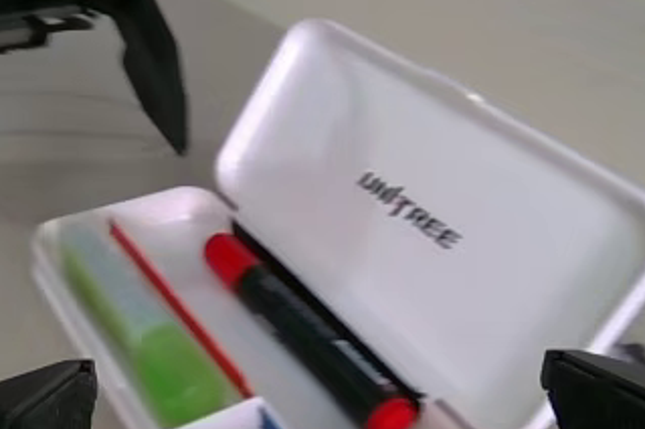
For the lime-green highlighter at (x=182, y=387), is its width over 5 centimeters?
No
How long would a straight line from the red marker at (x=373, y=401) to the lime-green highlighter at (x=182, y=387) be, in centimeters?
7.0 centimeters
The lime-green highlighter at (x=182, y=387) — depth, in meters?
0.294 meters
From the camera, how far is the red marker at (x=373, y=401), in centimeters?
27.6 centimeters
